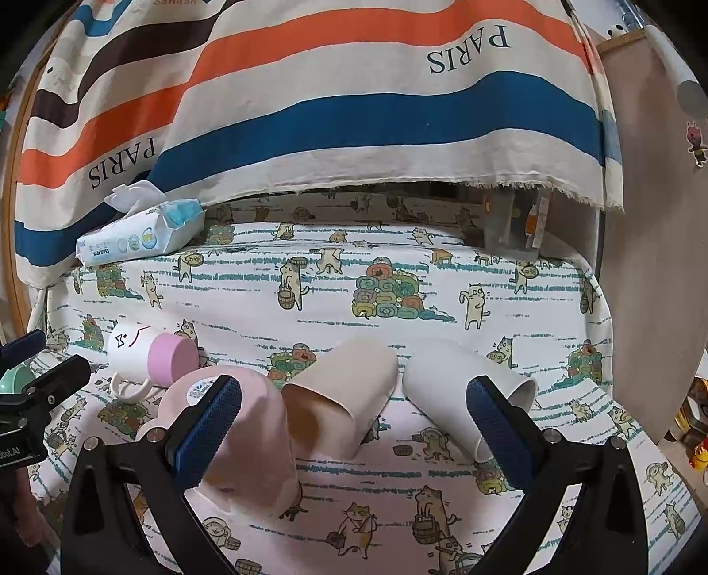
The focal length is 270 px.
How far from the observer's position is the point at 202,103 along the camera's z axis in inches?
9.69

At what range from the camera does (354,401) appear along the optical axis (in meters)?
0.185

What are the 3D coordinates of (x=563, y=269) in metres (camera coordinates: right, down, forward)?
(0.271, -0.038, 0.273)

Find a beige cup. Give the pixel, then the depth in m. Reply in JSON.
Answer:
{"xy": [344, 399], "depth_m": 0.183}

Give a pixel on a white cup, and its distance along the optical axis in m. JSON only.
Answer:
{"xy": [459, 392], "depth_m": 0.203}

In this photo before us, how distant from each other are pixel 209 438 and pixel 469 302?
0.273 meters

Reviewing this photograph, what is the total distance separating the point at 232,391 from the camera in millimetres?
99

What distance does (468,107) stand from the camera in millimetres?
222

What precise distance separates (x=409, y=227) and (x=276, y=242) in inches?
7.13

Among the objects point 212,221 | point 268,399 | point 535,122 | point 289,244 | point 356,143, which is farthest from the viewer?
point 212,221

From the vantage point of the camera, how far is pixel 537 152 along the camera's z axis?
0.174 m

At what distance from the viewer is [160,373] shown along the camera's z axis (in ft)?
0.762

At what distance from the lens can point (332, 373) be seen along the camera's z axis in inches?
8.30

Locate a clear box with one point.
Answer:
(513, 226)

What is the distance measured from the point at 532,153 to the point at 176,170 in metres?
0.432

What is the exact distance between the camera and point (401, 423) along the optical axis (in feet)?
0.789

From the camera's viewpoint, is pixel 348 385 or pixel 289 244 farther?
pixel 289 244

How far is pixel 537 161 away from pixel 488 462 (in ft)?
0.878

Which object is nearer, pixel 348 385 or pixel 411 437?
pixel 348 385

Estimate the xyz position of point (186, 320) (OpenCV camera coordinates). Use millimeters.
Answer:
(-212, 28, 294)
